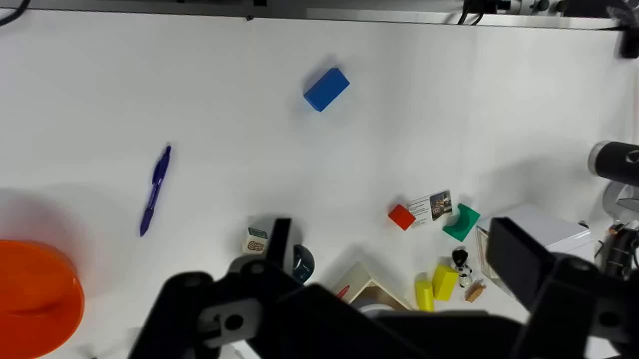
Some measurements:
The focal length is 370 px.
Prompt: How broad is the blue block (centimetres)?
Response: 3.4

Prompt: What is the longest dimension of the blue block (centimetres)?
Response: 6.3

